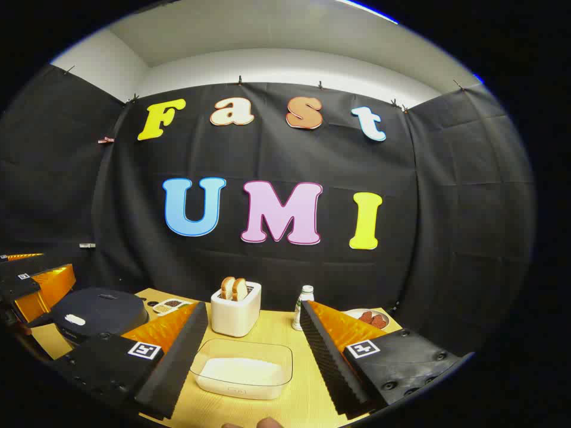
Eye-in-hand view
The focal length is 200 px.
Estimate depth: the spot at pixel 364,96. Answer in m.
about 1.019 metres
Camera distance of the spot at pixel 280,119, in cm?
about 92.5 centimetres
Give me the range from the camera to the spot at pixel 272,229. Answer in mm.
about 868 millimetres
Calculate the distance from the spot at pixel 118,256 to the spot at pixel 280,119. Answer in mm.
about 1207 millimetres
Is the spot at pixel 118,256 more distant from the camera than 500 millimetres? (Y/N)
Y
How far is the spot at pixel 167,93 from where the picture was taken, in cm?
about 83.4 centimetres
